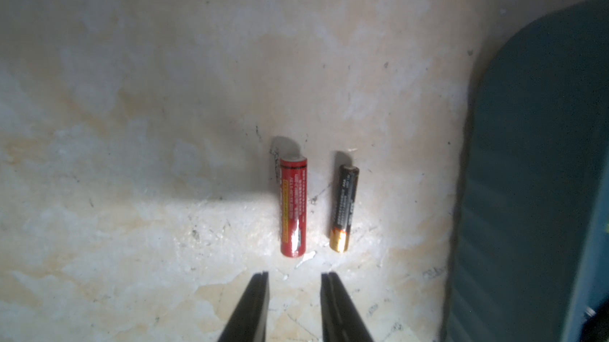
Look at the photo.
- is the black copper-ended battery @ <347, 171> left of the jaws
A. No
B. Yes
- A.
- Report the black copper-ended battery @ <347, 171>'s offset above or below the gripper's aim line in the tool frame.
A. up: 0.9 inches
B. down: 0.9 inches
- A.
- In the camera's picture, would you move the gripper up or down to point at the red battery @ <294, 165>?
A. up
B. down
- A.
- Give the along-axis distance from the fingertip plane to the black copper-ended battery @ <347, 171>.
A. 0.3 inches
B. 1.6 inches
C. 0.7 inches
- B.
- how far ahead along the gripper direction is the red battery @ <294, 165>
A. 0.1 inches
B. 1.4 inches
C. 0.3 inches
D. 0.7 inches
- B.
